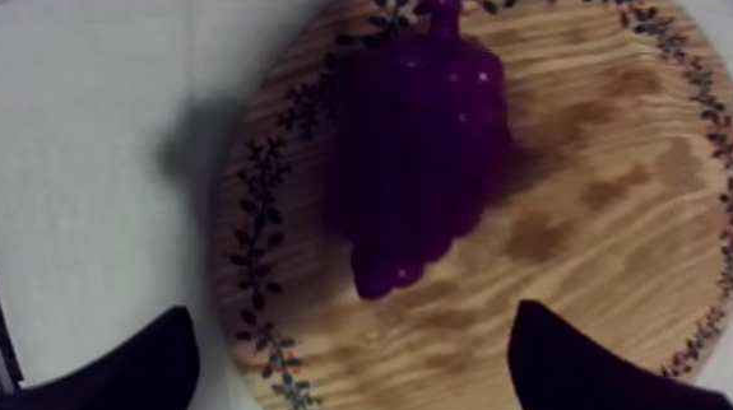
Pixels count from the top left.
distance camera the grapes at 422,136 That's 16.7 cm.
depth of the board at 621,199 It's roughly 22.9 cm from the lens.
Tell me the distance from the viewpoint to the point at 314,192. The point at 314,192 sits about 21.1 cm away.
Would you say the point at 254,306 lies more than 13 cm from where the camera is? yep
